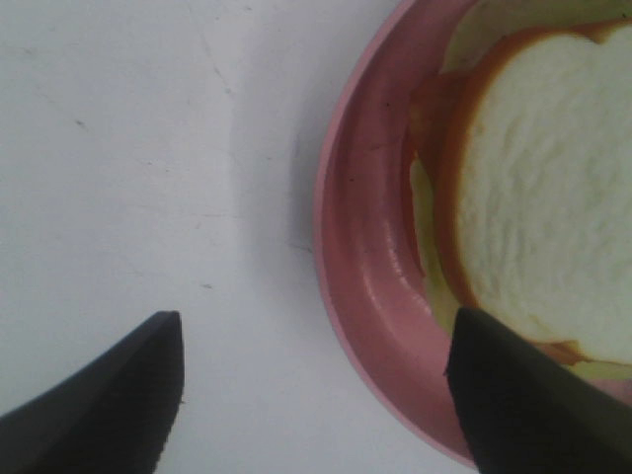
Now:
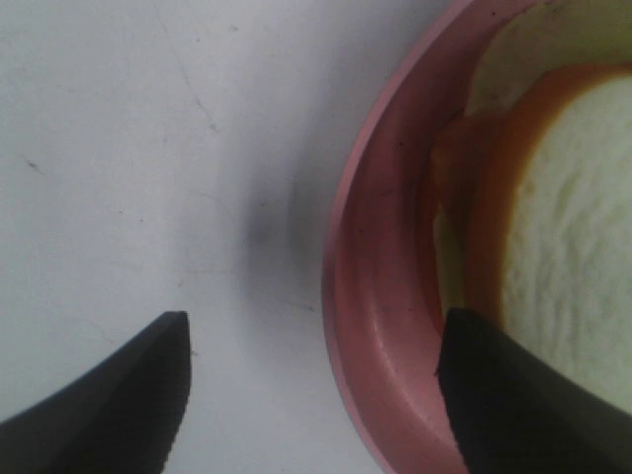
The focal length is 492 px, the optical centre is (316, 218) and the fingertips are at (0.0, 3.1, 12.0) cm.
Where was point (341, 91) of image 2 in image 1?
[338, 60]
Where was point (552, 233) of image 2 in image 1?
[500, 167]
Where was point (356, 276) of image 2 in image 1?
[347, 221]
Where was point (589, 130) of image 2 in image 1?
[530, 80]
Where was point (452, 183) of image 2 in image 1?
[423, 131]
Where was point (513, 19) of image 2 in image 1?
out of view
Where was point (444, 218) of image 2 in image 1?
[419, 163]
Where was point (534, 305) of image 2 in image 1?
[485, 229]
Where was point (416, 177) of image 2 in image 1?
[402, 135]
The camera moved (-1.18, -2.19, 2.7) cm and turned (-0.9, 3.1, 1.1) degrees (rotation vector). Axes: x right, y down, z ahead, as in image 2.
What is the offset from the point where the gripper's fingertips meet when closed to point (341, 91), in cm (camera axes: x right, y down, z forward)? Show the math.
In image 1: (338, 60)
Lens distortion: small
Corrected for the turn = (338, 60) rotated by (0.9, -3.1, -1.1) degrees = (308, 51)
Parallax in y = 51 - 91 = -40 px
Pixels from centre = 51 - 218 = -167 px
Depth = (focal length * move down - pixels from centre * move ahead) / parallax = (492 * (-2.19) - (-167) * 2.7) / (-40) = (-1077.48 - (-450.9)) / (-40) = -626.58 / (-40) = 15.7 cm
Right of the camera = (x - centre x) * depth / focal length = (341 - 316) * 15.7 / 492 = 0.8 cm
Down from the camera = (y - centre y) * depth / focal length = (91 - 218) * 15.7 / 492 = -4.1 cm
From the fingertips = (right, down, depth) - fingertips = (0.8, -4.1, 15.7) - (0.0, 3.1, 12.0) = (0.8, -7.2, 3.7) cm
Between the fingers? no
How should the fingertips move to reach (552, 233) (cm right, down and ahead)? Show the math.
In image 1: (500, 167)
Lens distortion: small
Corrected for the turn = (500, 167) rotated by (0.9, -3.1, -1.1) degrees = (469, 157)
Parallax in x = 469 - 552 = -83 px
Pixels from centre = 469 - 316 = 153 px
Depth = (focal length * move right - pixels from centre * move ahead) / parallax = (492 * (-1.18) - 153 * 2.7) / (-83) = (-580.56 - 413.1) / (-83) = -993.66 / (-83) = 12.0 cm
Right of the camera = (x - centre x) * depth / focal length = (552 - 316) * 12.0 / 492 = 5.8 cm
Down from the camera = (y - centre y) * depth / focal length = (233 - 218) * 12.0 / 492 = 0.4 cm
From the fingertips = (right, down, depth) - fingertips = (5.8, 0.4, 12.0) - (0.0, 3.1, 12.0) = (5.8, -2.7, 0.0) cm
Between the fingers? no
